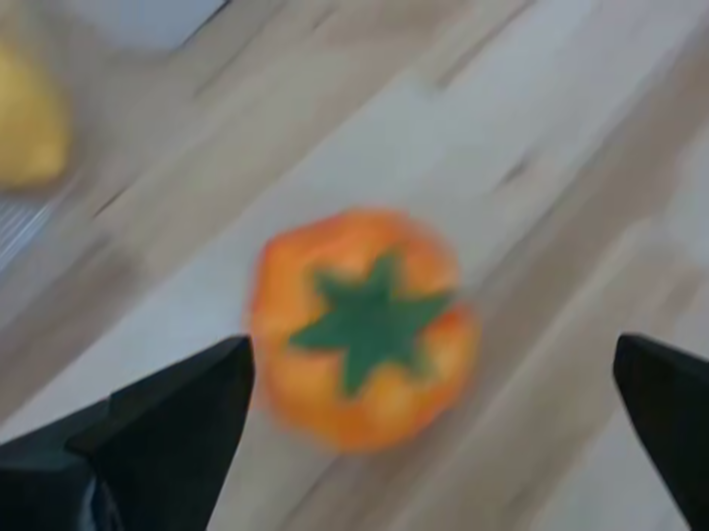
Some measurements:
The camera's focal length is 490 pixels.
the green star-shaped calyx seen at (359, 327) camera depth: 0.144 m
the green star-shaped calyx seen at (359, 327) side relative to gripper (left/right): left
